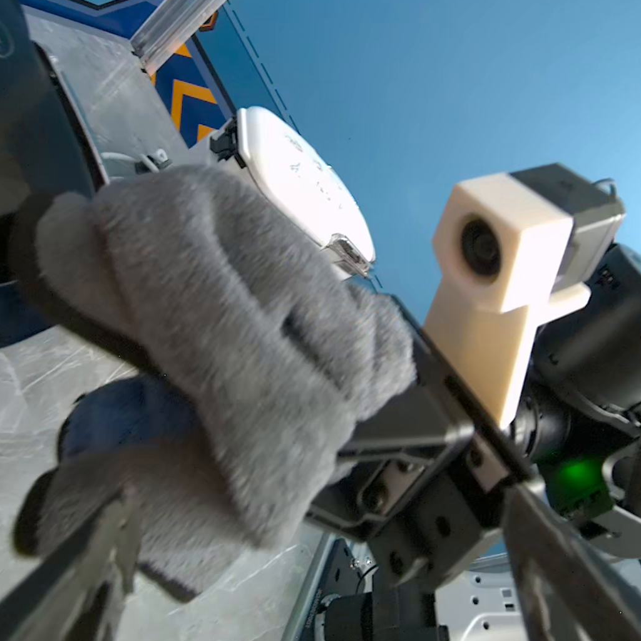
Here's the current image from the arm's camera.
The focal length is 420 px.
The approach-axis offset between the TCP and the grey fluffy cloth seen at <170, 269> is 3 cm.
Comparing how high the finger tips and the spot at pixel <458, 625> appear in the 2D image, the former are higher.
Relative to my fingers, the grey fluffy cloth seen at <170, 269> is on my left.
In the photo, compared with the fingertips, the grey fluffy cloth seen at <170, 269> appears higher.
